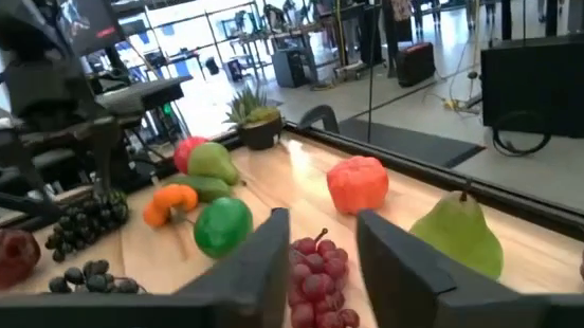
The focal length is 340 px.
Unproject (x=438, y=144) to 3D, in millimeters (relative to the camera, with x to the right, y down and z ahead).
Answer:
(1082, -144, 2513)

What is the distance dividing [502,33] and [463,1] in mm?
1847

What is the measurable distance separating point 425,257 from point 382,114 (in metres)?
3.496

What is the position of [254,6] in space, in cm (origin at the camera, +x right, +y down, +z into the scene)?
(-55.9, -234.9, 512.0)

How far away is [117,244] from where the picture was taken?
1.688ft

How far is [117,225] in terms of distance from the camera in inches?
22.34

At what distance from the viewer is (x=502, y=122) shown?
91.99 inches

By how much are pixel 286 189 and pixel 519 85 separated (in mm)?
2266

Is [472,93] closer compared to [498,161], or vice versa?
[498,161]

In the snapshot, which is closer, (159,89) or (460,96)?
(159,89)

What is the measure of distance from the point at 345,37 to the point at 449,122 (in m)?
2.626

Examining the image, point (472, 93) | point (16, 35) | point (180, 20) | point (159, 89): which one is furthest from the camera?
point (180, 20)

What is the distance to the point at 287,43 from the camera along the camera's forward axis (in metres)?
5.349

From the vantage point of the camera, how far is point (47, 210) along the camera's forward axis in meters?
0.648

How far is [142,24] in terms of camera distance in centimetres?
469.4

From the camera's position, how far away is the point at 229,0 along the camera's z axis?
16.607 ft

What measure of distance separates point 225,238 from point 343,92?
4.351 m

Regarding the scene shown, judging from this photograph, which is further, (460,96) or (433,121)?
(460,96)

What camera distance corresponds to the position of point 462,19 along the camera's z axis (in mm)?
4973

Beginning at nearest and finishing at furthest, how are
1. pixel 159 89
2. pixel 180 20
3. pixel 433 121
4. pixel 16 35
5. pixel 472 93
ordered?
pixel 16 35
pixel 159 89
pixel 433 121
pixel 472 93
pixel 180 20

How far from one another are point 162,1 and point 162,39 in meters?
0.504

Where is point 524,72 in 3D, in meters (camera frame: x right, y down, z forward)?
(1.460, -0.575, 2.123)

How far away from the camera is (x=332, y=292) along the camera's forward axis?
0.289 meters
